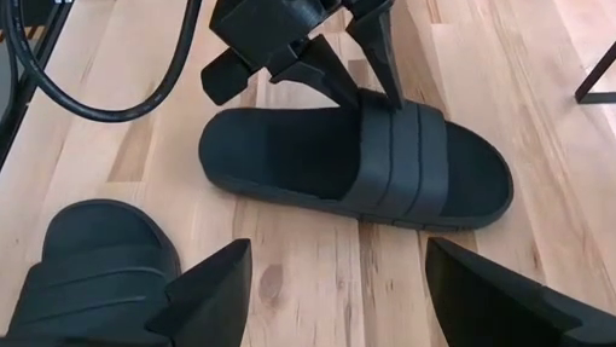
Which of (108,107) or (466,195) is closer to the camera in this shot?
(466,195)

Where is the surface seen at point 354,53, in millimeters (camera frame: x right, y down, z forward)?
(47, -120, 400)

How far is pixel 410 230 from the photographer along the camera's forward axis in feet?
0.988

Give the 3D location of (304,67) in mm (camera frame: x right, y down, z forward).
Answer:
(-2, -67, 250)

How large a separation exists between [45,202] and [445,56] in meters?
0.391

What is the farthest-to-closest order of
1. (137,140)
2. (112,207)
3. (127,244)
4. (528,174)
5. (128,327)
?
(137,140) → (528,174) → (112,207) → (127,244) → (128,327)

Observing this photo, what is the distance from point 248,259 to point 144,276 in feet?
0.586

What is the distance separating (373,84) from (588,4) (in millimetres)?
257

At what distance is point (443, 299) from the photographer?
0.306 feet

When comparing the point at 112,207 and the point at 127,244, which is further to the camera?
the point at 112,207

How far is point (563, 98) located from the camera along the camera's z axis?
357 mm

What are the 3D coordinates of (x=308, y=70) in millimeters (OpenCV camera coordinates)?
(0, -65, 252)

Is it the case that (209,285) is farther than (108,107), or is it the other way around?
(108,107)

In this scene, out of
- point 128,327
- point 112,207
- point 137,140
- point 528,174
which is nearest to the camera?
point 128,327

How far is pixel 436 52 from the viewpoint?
39.5cm

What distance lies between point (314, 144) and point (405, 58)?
0.503ft

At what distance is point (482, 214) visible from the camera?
11.11 inches

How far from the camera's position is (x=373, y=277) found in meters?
0.284

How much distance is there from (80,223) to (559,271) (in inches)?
13.73

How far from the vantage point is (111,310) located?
22.6 centimetres

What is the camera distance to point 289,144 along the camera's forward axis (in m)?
0.312

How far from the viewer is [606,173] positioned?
316 millimetres

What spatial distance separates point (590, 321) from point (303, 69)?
21.6cm
